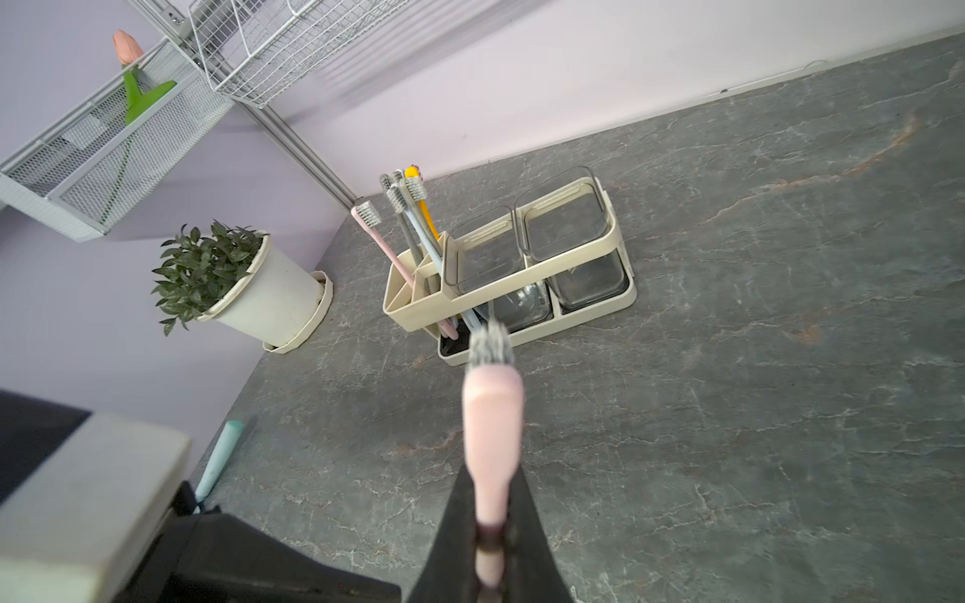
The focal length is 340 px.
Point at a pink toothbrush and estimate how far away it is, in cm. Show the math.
Pixel: (494, 394)
Opposite edges: (465, 458), (519, 458)
Size in the image = 519 - 465 = 54 px
Real size ≈ 1.1 cm
Distance from the camera = focal length · real size / size in the image = 340 · 1.1 / 54 = 6.9 cm
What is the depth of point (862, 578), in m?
0.18
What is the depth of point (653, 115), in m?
0.47
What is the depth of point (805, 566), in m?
0.20
